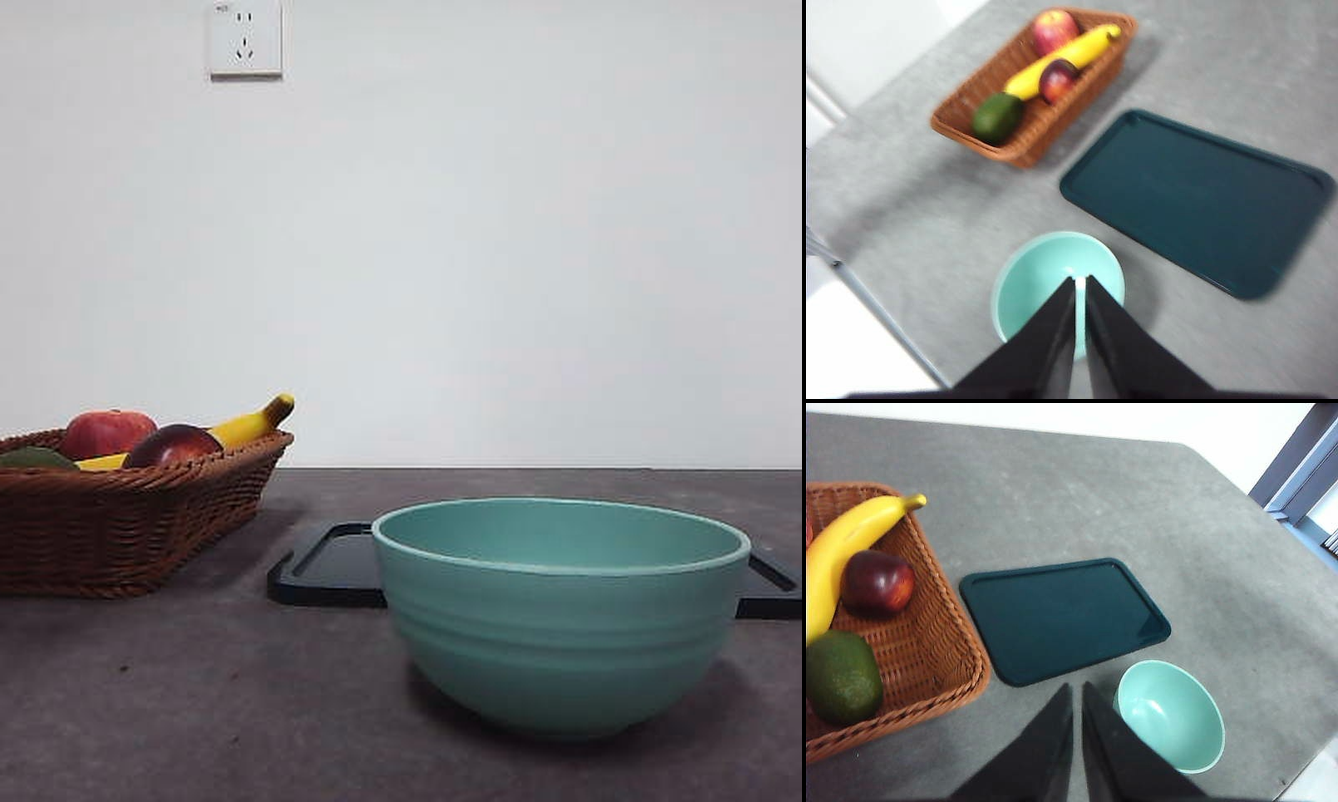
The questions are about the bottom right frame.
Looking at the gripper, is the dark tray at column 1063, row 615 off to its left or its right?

Left.

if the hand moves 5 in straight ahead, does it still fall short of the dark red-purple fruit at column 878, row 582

Yes.

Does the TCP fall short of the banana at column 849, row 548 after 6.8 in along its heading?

Yes.

